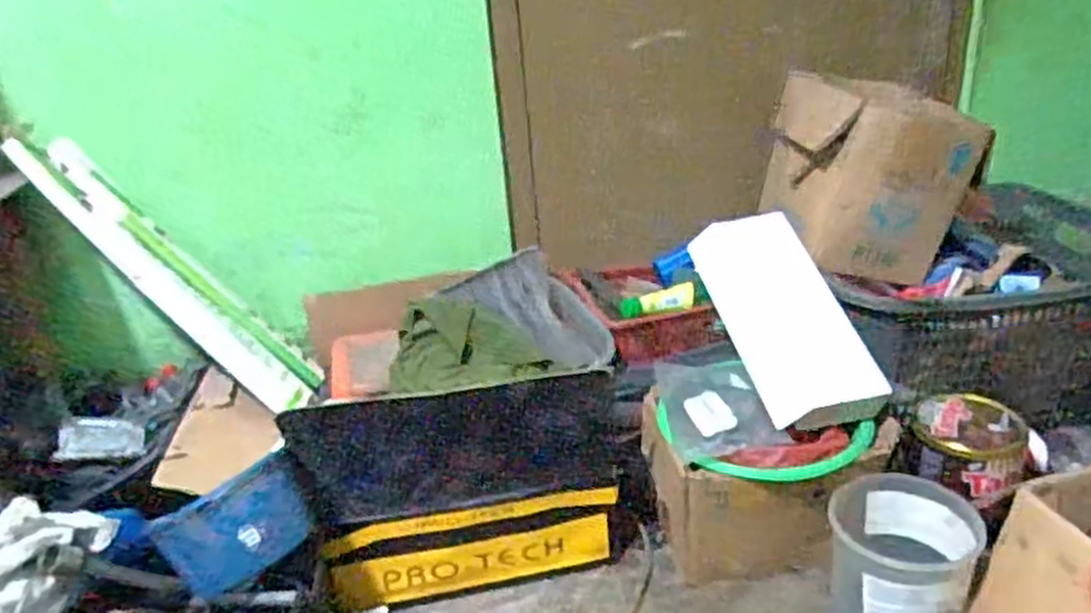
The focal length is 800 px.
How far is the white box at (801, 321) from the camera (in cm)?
111.4
